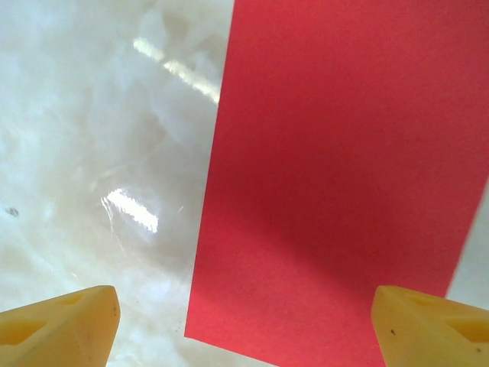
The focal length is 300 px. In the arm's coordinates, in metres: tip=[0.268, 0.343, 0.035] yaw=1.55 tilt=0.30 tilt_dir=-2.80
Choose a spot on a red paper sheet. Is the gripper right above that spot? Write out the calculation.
Red paper sheet: at (348, 172)
Where the gripper would land: (253, 265)
Error right in the image ≈ 0.034 m
Error up in the image ≈ 0.038 m
Image right, in the arm's axes = (cos(yaw), sin(yaw)) = (cos(1.55), sin(1.55)) = (0.021, 1.000)
Image up, in the arm's axes = (-sin(yaw), cos(yaw)) = (-1.000, 0.021)
Move = error right × image right + error up × image up = 0.034 × (0.021, 1.000) + 0.038 × (-1.000, 0.021) = (-0.037, 0.035) m
Goal = tip + move = (0.268, 0.343) + (-0.037, 0.035) = (0.231, 0.378) m
Distance to move = √((-0.037)² + 0.035²) = 0.051 m
Lined up (within 0.02 m)? 0.051 ≥ 0.02, so no
